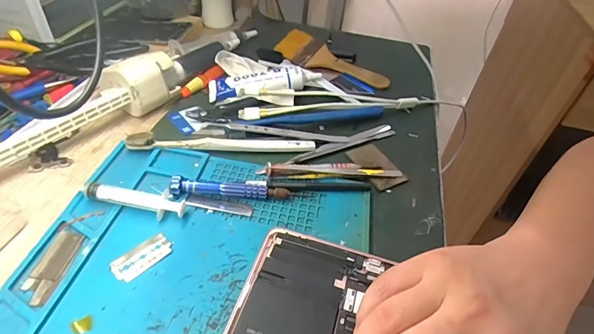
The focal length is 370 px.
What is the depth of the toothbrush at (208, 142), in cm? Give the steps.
Opposite edges: (125, 140), (315, 144)
True size across the view: about 18.9 cm
Size in pixels = sqrt((315 - 125)^2 + (144 - 140)^2) = 190 px
Depth = focal length * true size / size in pixels = 370 * 18.9 / 190 = 36.8 cm
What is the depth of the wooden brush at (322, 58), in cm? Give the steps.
Opposite edges: (286, 34), (384, 89)
True size across the view: about 15.4 cm
Size in pixels = sqrt((384 - 286)^2 + (89 - 34)^2) = 112 px
Depth = focal length * true size / size in pixels = 370 * 15.4 / 112 = 50.9 cm
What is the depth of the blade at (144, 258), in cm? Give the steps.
Opposite edges: (114, 276), (170, 241)
True size across the view: about 5.0 cm
Size in pixels = sqrt((170 - 114)^2 + (276 - 241)^2) = 66 px
Depth = focal length * true size / size in pixels = 370 * 5.0 / 66 = 28.0 cm
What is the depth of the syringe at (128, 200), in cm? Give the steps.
Opposite edges: (84, 187), (183, 214)
True size across the view: about 8.5 cm
Size in pixels = sqrt((183 - 84)^2 + (214 - 187)^2) = 103 px
Depth = focal length * true size / size in pixels = 370 * 8.5 / 103 = 30.5 cm
